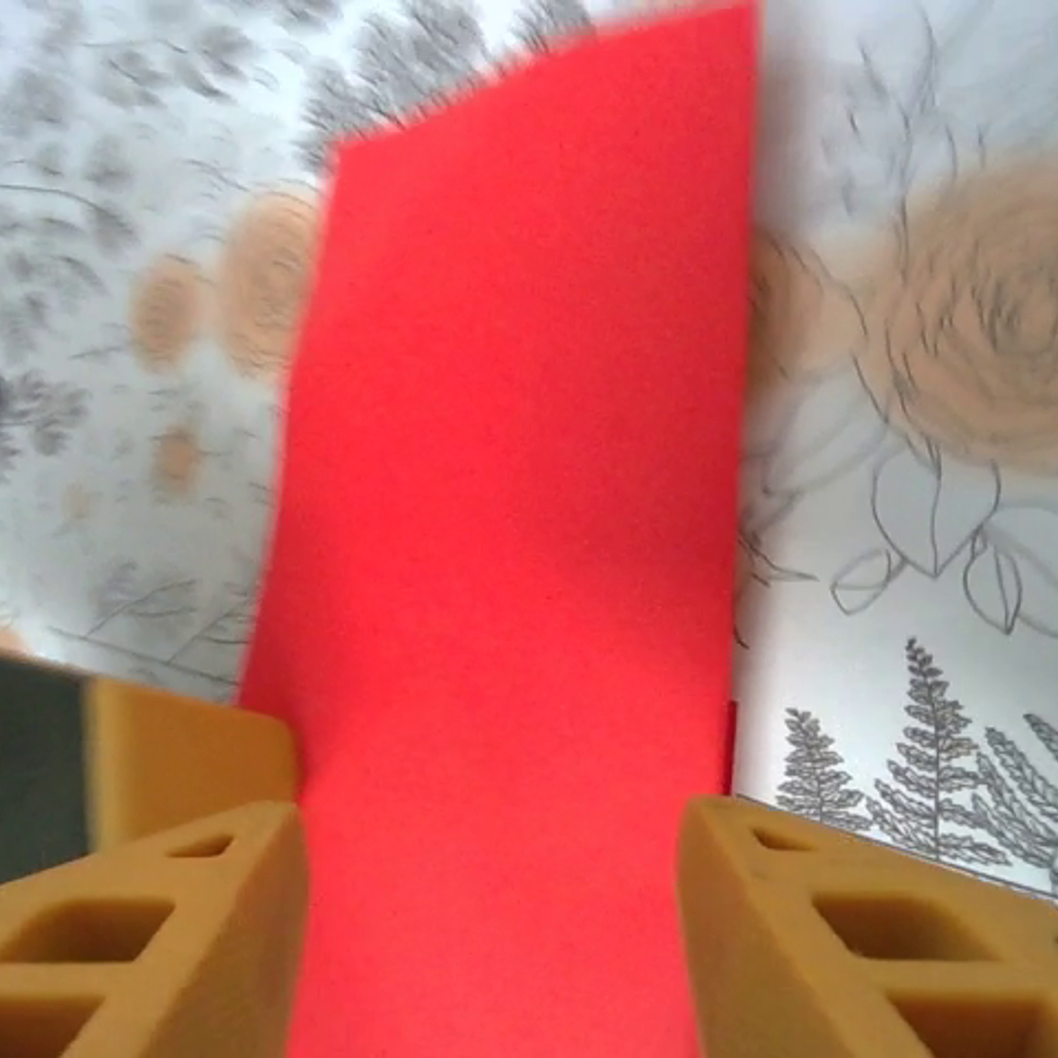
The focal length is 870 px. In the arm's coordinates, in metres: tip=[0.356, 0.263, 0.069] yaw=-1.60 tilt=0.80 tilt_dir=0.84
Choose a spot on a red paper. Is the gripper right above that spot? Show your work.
Red paper: at (492, 651)
Spot straight below the gripper: (693, 755)
Gap right in the picture ~ -0.036 m
Gap up in the picture ~ 0.014 m
Picture right, in the arm's axes = (cos(yaw), sin(yaw)) = (cos(-1.60), sin(-1.60)) = (-0.029, -1.000)
Picture up, in the arm's axes = (-sin(yaw), cos(yaw)) = (1.000, -0.029)
Move = gap right * picture right + gap up * picture up = -0.036 * (-0.029, -1.000) + 0.014 * (1.000, -0.029) = (0.015, 0.036) m
New position = tip + move = (0.356, 0.263) + (0.015, 0.036) = (0.371, 0.299) m
Length of the move = sqrt(0.015**2 + 0.036**2) = 0.039 m
Lined up (within 0.02 m)? 0.039 >= 0.02, so no
